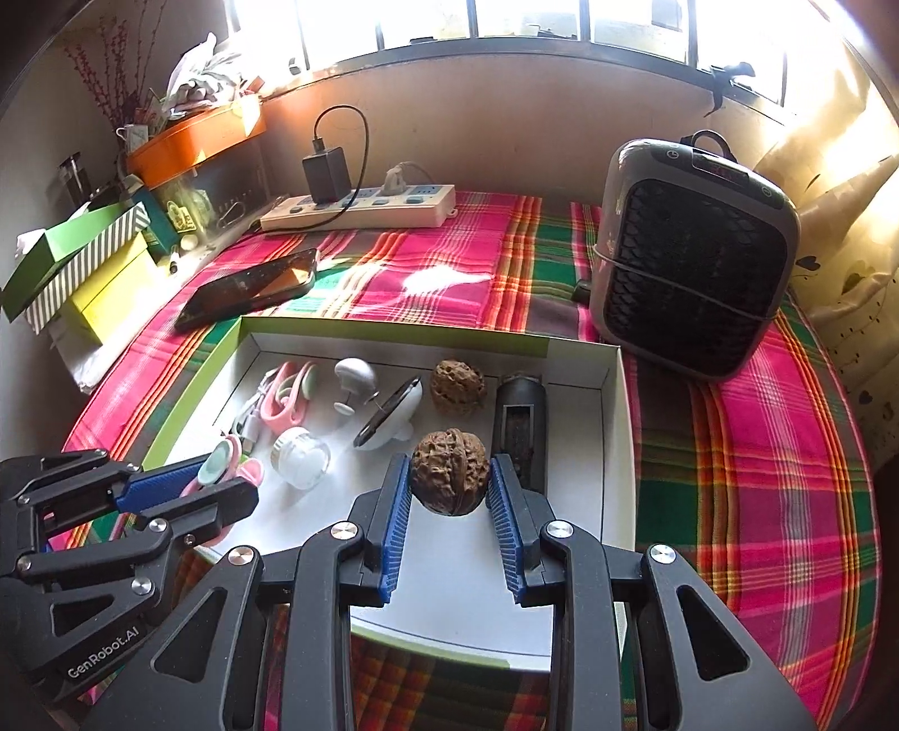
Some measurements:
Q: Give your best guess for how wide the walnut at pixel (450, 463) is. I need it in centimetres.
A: Probably around 2.5 centimetres.
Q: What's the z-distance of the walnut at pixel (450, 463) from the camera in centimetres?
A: About 10.8 centimetres.
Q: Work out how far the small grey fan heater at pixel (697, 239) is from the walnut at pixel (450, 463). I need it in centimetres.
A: Around 15.6 centimetres, point to point.
